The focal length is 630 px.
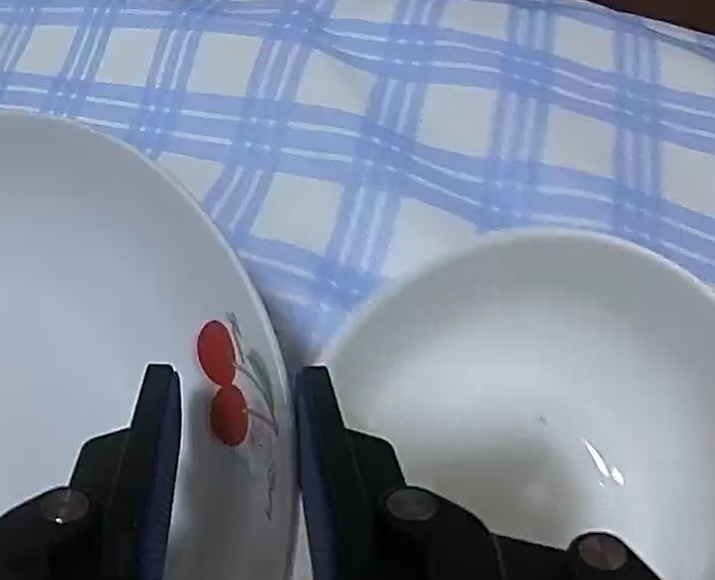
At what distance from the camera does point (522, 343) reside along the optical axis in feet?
0.567

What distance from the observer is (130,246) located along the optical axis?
0.151m

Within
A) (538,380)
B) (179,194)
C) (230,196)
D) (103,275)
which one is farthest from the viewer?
(230,196)

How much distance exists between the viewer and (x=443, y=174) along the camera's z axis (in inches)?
9.02

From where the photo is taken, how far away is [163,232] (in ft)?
0.471

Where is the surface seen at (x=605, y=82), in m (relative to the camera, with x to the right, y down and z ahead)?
(0.107, -0.083, 0.242)

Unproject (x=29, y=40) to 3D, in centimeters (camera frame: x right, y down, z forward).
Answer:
(-16.4, -12.7, 27.2)

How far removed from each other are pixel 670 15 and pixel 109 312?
38.71 inches

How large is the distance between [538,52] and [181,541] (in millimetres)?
226

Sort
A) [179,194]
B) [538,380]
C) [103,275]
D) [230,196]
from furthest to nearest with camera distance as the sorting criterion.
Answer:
[230,196] > [538,380] > [103,275] > [179,194]

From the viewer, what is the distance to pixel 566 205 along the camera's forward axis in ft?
0.729

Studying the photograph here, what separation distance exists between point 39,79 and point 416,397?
229 millimetres

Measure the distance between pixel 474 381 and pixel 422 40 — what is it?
149mm

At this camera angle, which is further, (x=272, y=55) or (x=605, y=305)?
(x=272, y=55)

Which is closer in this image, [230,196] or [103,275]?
[103,275]

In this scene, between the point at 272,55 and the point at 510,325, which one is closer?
the point at 510,325

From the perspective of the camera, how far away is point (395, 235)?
22.2 centimetres

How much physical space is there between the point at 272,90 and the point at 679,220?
169 millimetres

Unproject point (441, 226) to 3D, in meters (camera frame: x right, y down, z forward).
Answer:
(0.030, -0.022, 0.222)

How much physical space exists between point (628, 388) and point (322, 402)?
10.5 centimetres

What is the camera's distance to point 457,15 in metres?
0.256

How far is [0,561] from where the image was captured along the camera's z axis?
62 mm

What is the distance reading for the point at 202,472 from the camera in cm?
13.8
